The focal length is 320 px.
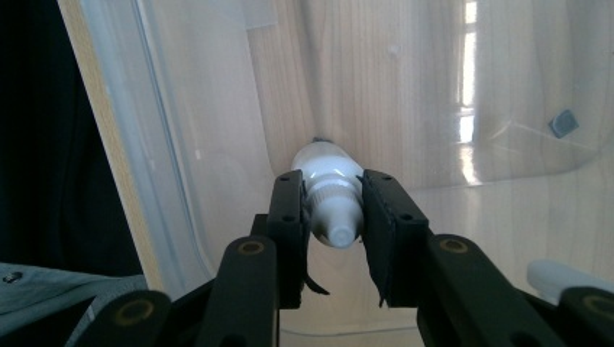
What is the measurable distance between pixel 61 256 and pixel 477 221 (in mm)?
305

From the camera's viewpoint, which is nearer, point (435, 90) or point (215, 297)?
point (215, 297)

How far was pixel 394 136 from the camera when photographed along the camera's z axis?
0.160 m

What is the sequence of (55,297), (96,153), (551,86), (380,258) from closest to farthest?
1. (380,258)
2. (551,86)
3. (96,153)
4. (55,297)

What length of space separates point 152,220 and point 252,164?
6.9 centimetres

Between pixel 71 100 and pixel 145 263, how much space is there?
0.406 ft

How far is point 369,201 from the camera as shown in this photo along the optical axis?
9.0 cm

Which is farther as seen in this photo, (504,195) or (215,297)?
(504,195)

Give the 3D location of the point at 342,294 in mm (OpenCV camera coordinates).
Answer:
(22, 73, 189)

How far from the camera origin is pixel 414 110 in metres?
0.156

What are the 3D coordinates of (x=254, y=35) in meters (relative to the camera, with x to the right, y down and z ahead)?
(-0.025, -0.066, 0.150)

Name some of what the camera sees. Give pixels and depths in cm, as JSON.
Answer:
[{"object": "small white bottle", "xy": [329, 195], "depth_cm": 9.2}]

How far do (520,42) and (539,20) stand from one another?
0.011m

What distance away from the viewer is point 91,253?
0.266m

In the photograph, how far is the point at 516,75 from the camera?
149mm

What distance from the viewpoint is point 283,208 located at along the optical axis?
3.14 inches

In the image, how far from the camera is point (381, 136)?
160mm

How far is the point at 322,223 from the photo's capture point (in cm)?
8.9
